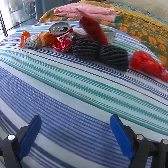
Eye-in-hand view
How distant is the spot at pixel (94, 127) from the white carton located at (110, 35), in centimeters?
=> 24.6 centimeters
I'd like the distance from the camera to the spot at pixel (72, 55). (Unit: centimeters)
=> 22.0 centimeters
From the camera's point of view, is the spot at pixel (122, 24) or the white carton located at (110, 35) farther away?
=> The spot at pixel (122, 24)
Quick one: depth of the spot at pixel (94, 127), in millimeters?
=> 120 millimeters
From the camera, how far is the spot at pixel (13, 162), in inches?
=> 1.4 inches
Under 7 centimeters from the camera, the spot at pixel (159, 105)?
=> No
